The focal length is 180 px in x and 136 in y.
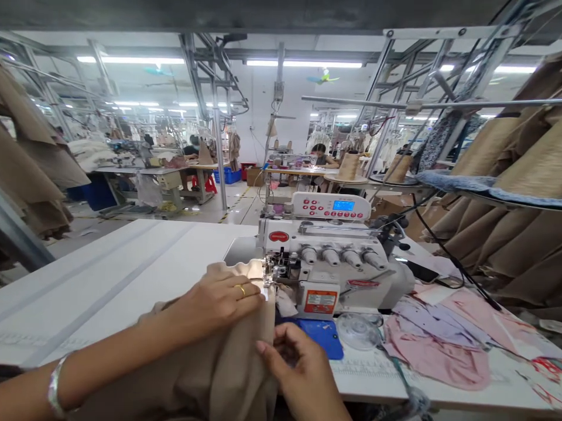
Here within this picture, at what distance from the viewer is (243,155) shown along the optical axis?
14.763 ft

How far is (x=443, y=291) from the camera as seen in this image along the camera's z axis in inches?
17.08

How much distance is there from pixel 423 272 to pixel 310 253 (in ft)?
3.01

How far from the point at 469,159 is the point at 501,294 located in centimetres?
52.4

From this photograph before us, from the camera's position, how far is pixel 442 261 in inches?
22.25

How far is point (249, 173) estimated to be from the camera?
4351mm

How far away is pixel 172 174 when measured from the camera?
6.668 ft

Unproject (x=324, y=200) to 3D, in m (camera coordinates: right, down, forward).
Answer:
(0.084, -0.026, 0.360)

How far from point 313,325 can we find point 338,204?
301 mm

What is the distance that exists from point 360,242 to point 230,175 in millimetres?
4484

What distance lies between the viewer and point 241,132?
13.532 ft

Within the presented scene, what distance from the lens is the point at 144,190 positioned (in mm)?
1937

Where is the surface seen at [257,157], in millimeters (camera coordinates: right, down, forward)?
(-547, -1636, 4167)

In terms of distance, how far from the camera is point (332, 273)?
330 millimetres

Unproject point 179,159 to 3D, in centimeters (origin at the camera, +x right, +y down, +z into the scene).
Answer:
(-117.4, -78.7, 204.8)

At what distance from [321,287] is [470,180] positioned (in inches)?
15.38

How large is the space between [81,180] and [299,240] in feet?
3.47

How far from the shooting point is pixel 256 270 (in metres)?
0.34
